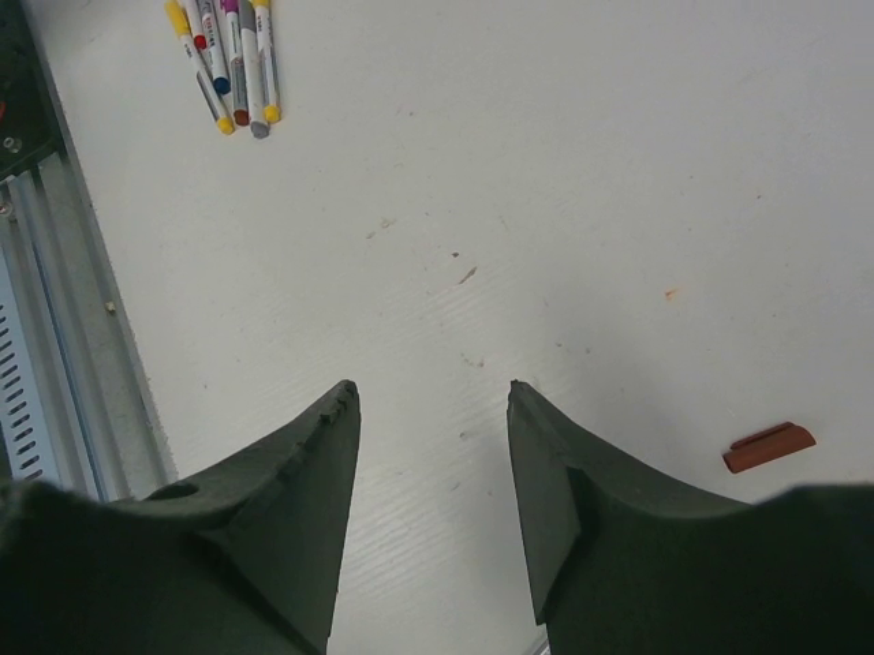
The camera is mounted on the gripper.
How far ahead of your fingertips is the yellow cap at (178, 26), counting only the way the gripper faces? 37.5 centimeters.
how far forward must the claw go to be level with the pen at (220, 115) 29.3 centimeters.
How far left/right must the TCP travel to sit in line with the yellow cap at (178, 26)? 20.9 centimeters left.
I need to line up with the pen at (220, 115). How far sideways? 16.2 centimeters left.
